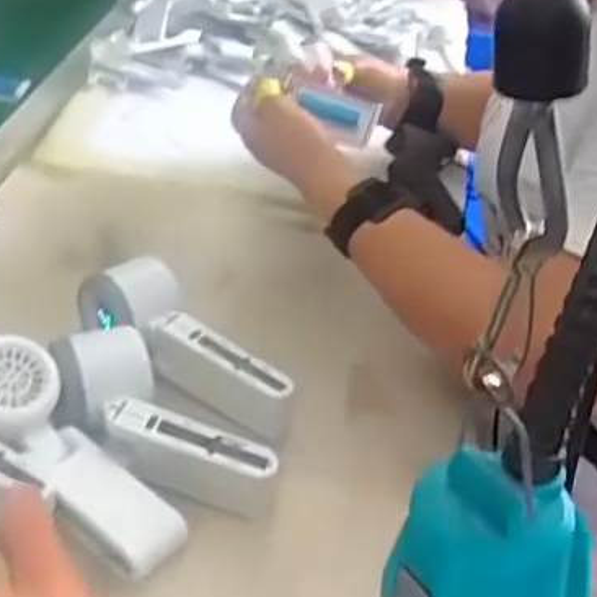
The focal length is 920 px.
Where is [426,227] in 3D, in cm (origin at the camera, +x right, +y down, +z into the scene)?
(8.7, -4.8, 61.9)

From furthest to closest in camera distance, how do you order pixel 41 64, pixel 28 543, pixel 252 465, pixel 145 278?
pixel 41 64 > pixel 145 278 > pixel 252 465 > pixel 28 543

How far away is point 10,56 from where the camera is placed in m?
1.570

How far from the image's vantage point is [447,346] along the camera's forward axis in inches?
24.87

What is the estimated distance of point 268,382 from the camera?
1.854ft

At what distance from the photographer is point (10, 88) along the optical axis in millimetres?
918

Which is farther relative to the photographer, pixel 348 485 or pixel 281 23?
pixel 281 23

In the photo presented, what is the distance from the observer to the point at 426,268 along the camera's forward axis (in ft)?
2.054

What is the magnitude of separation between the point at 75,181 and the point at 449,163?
34.7 cm

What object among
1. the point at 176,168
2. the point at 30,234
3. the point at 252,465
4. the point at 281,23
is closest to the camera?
the point at 252,465

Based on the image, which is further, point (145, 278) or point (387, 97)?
point (387, 97)

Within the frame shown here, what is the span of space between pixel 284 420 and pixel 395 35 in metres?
0.730

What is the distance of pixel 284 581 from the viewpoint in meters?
0.497

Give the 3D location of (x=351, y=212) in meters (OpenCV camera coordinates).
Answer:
(0.036, -0.058, 0.619)

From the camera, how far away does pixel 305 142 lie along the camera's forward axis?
678 millimetres

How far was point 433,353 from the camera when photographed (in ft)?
2.085

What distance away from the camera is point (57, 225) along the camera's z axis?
740mm

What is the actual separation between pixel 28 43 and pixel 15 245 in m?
0.969

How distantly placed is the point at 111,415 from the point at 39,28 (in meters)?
1.193

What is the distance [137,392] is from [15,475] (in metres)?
0.088

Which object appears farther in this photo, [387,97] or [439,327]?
[387,97]

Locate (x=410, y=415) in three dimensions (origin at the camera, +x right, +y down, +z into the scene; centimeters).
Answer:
(7.3, 7.5, 59.9)

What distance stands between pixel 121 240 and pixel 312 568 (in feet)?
1.123
